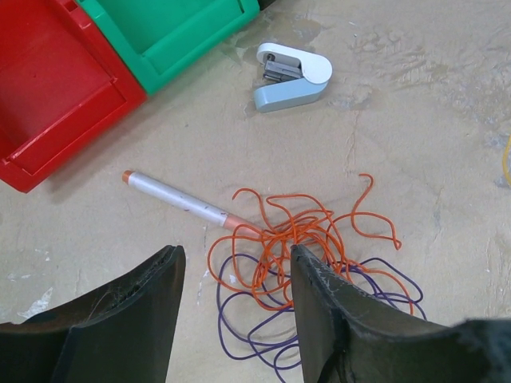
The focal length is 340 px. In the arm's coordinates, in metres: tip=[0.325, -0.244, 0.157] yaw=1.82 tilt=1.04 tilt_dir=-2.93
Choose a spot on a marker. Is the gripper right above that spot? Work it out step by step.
Marker: at (135, 179)
Going straight down, the gripper lands at: (232, 258)
Error right in the picture ≈ -0.080 m
Error up in the picture ≈ 0.063 m
Picture right, in the arm's axes = (cos(yaw), sin(yaw)) = (cos(1.82), sin(1.82)) = (-0.247, 0.969)
Picture up, in the arm's axes = (-sin(yaw), cos(yaw)) = (-0.969, -0.247)
Move = error right * picture right + error up * picture up = -0.080 * (-0.247, 0.969) + 0.063 * (-0.969, -0.247) = (-0.041, -0.093) m
Target = tip + move = (0.325, -0.244) + (-0.041, -0.093) = (0.284, -0.337) m
Distance to move = sqrt((-0.041)^2 + (-0.093)^2) = 0.102 m
Lined up (within 0.02 m)? 0.102 >= 0.02, so no
